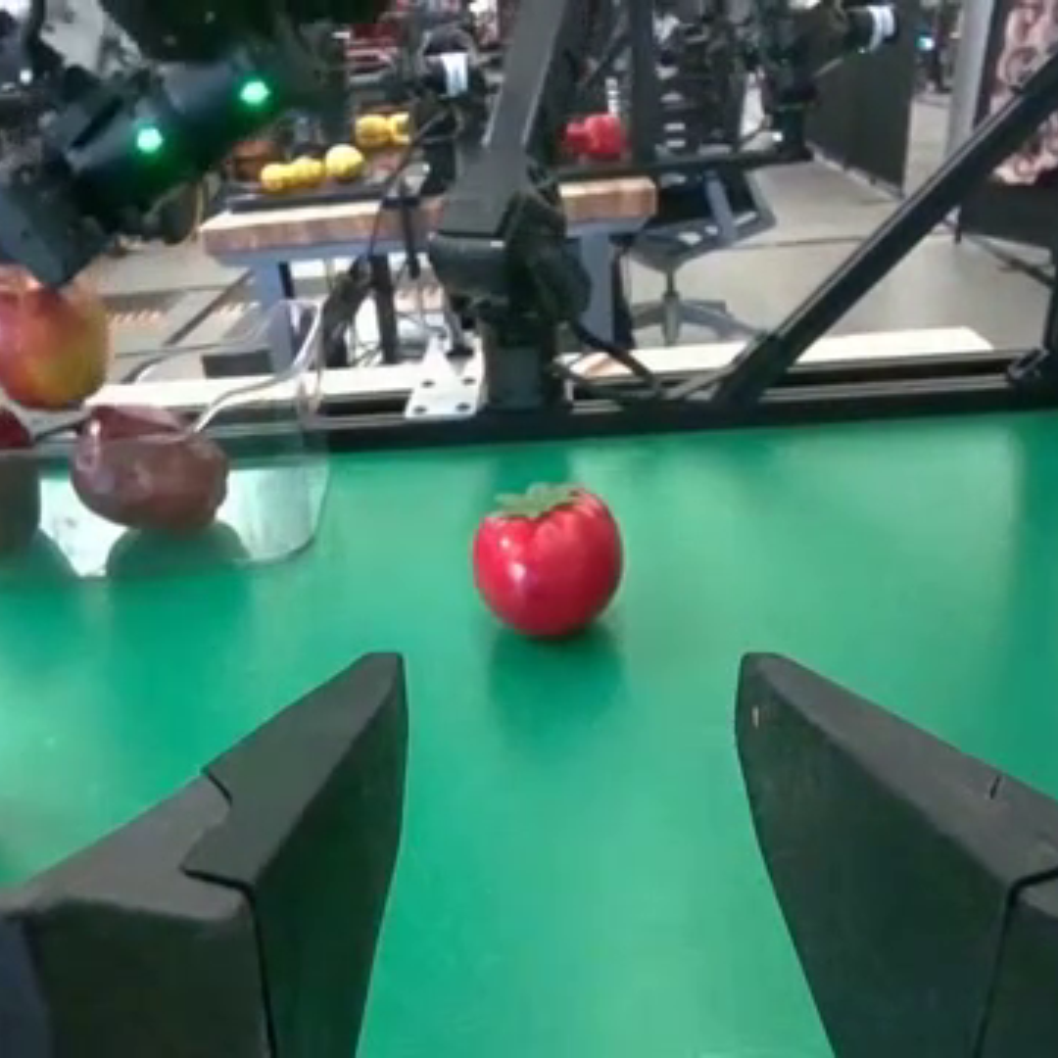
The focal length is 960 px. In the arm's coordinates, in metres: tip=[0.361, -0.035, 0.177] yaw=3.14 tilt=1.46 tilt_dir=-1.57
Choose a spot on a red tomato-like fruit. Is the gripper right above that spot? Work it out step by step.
Red tomato-like fruit: pixel (545, 545)
Where the gripper would land: below the picture
Gap right in the picture ≈ 0.000 m
Gap up in the picture ≈ 0.282 m
Picture right, in the arm's axes = (cos(yaw), sin(yaw)) = (cos(3.14), sin(3.14)) = (-1.000, 0.002)
Picture up, in the arm's axes = (-sin(yaw), cos(yaw)) = (-0.002, -1.000)
Move = gap right × picture right + gap up × picture up = 0.000 × (-1.000, 0.002) + 0.282 × (-0.002, -1.000) = (-0.001, -0.282) m
New position = tip + move = (0.361, -0.035) + (-0.001, -0.282) = (0.360, -0.317) m
Length of the move = √((-0.001)² + (-0.282)²) = 0.282 m
Lined up (within 0.02 m)? 0.282 ≥ 0.02, so no
